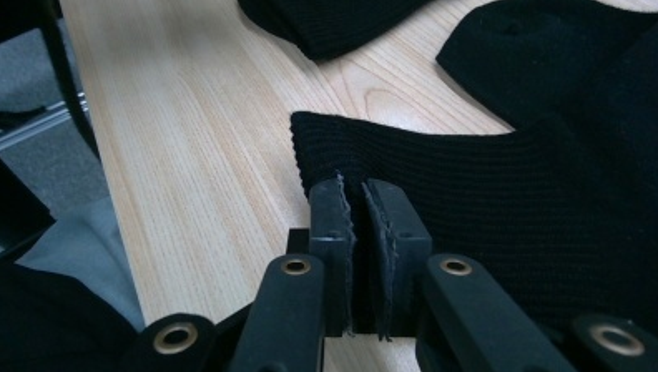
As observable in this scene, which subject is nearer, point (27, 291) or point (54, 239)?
point (27, 291)

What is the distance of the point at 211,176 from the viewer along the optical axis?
161 millimetres

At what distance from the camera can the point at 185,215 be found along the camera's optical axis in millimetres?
152

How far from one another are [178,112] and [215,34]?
60mm

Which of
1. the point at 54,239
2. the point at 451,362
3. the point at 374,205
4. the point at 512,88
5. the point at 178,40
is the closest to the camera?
the point at 451,362

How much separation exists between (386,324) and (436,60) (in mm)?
141

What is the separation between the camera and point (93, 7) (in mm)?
238

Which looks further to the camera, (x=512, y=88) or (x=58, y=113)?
(x=58, y=113)

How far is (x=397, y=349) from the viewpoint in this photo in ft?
0.391

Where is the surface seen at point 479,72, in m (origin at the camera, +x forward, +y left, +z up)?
(0.169, -0.070, 0.053)

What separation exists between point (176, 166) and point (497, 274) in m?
0.138

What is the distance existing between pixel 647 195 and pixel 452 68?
0.096 m

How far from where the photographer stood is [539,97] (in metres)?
0.158

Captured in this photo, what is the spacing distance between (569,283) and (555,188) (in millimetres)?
36

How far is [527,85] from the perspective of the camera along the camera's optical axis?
6.35 inches

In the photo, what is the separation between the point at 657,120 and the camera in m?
0.130

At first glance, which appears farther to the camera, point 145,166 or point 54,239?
point 54,239

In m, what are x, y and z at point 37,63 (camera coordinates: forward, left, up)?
(1.210, 1.005, 0.421)

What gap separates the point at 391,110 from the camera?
0.556 feet

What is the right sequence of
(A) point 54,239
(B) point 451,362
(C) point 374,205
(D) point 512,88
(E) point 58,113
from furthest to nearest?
1. (E) point 58,113
2. (A) point 54,239
3. (D) point 512,88
4. (C) point 374,205
5. (B) point 451,362

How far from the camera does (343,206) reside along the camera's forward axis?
0.299 feet

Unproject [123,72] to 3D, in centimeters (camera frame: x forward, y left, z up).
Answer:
(20.2, 11.7, 6.5)

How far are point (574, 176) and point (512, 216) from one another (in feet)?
0.093
